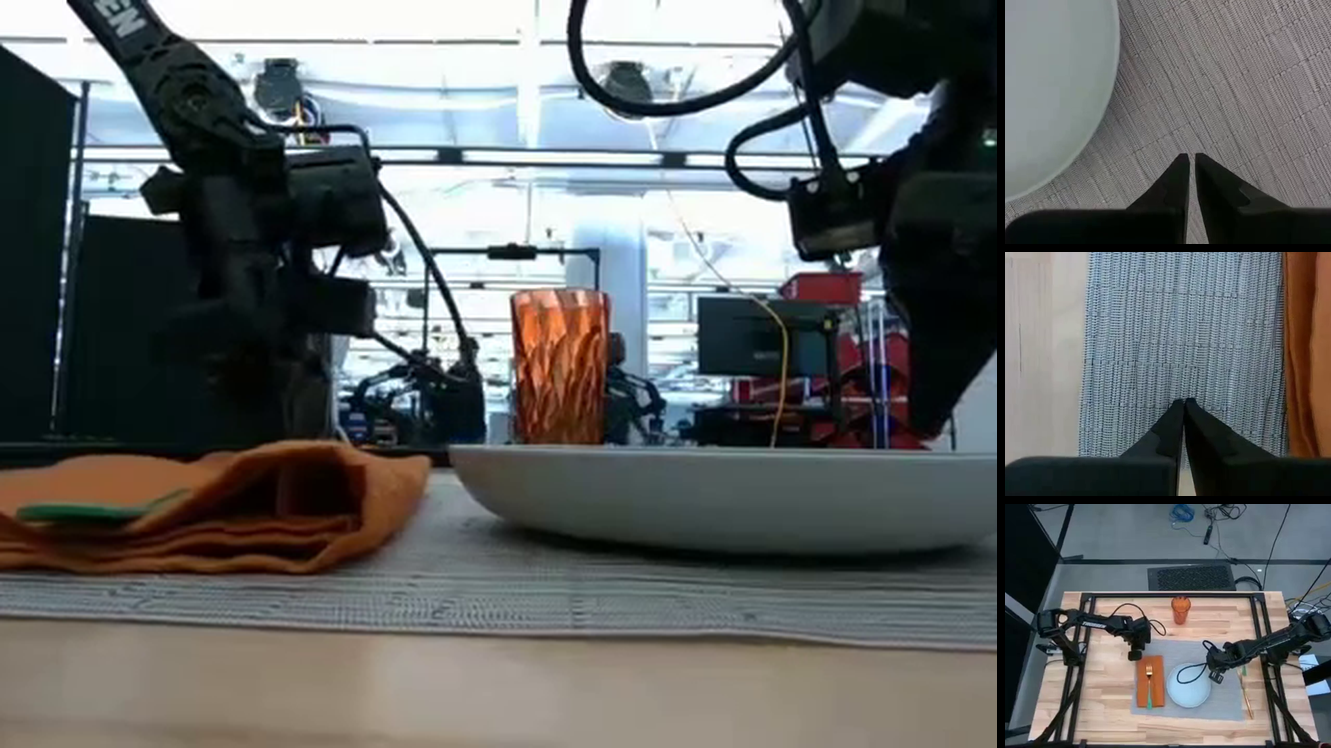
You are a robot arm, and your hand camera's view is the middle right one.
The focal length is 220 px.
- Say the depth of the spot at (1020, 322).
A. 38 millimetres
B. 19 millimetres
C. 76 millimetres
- C
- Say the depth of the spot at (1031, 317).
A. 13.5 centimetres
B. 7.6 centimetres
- B
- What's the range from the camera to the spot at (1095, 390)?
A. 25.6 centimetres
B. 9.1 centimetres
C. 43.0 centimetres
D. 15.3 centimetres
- B
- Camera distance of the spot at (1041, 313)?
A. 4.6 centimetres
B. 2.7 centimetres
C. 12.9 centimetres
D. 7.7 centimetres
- D
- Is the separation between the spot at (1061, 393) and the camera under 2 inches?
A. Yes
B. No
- B
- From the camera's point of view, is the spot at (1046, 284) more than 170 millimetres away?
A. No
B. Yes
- A
